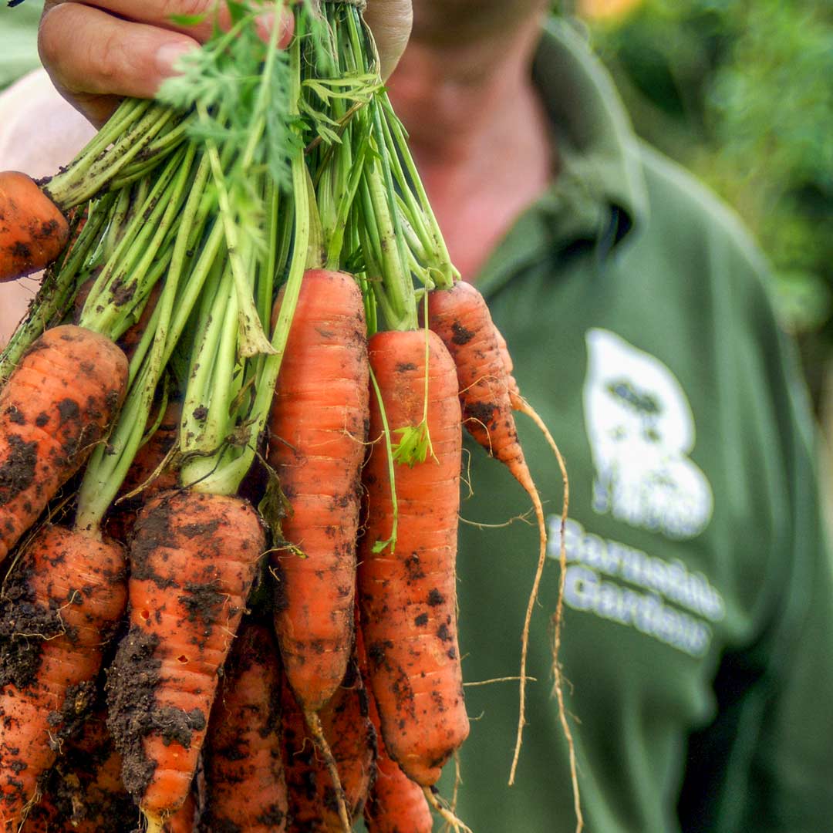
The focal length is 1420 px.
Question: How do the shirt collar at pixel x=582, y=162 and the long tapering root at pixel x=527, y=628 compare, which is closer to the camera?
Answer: The long tapering root

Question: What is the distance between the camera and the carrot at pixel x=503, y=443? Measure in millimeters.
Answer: 525 millimeters

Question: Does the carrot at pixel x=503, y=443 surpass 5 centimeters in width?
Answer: No

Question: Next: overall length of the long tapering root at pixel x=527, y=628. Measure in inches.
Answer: 4.2 inches

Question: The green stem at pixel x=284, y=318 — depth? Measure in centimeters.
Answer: 46.0 centimeters

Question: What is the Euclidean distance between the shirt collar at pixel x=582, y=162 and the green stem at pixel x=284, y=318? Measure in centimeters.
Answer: 34.2 centimeters

